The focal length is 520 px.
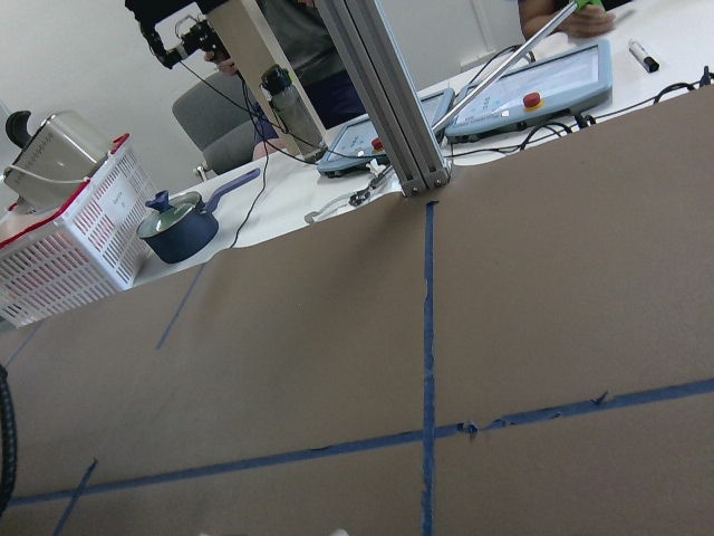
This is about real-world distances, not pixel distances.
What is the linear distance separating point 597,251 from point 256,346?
1.255 ft

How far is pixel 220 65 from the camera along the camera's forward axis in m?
1.251

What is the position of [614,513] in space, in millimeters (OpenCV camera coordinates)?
(153, 148, 308)

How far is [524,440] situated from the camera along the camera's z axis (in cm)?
37.0

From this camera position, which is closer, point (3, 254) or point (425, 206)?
point (425, 206)

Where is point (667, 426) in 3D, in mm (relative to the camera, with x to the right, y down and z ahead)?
(200, 103, 332)

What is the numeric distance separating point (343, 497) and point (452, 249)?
0.291 m

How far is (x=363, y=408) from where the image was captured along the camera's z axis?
0.462 m

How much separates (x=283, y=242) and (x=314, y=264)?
0.111 m

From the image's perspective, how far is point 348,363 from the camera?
0.515 metres

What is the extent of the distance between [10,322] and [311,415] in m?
0.974

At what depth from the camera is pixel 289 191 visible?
119.5 centimetres

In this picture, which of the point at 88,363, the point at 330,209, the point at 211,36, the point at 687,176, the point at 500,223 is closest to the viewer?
the point at 687,176

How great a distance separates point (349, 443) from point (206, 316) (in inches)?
14.02

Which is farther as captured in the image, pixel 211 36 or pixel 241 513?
pixel 211 36

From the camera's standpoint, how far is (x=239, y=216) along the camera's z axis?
1222 millimetres

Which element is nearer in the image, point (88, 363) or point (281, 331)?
point (281, 331)

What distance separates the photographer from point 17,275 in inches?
42.10

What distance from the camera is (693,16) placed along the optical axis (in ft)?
3.148

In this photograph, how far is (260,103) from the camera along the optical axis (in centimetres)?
127.3

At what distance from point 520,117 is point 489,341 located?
58.1 centimetres

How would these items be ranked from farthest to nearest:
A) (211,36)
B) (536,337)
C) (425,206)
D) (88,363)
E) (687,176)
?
(211,36), (88,363), (425,206), (687,176), (536,337)

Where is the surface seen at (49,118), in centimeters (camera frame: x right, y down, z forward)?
(-74.2, -35.4, 123.7)
